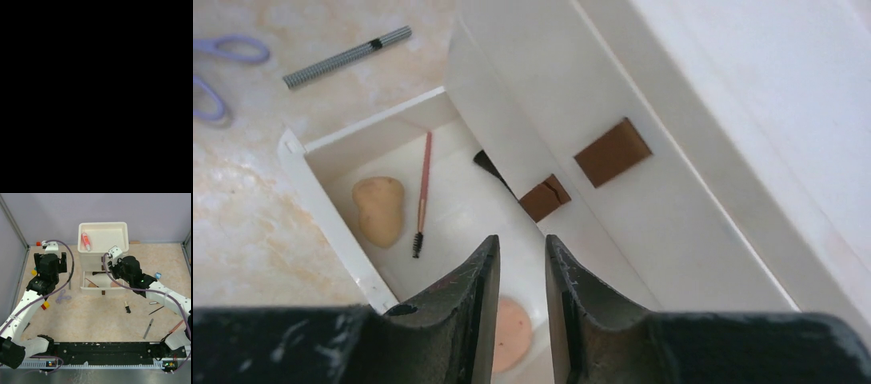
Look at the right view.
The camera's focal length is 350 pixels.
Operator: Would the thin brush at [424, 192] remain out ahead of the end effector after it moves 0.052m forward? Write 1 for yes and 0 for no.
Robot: 1
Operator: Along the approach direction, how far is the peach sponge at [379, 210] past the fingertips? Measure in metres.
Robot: 0.081m
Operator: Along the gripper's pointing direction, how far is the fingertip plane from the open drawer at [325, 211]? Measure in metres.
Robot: 0.053m
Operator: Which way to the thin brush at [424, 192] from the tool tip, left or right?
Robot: left
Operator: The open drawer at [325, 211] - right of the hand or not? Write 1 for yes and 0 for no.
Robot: 0
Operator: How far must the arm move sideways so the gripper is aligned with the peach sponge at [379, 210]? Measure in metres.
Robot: 0.113m left
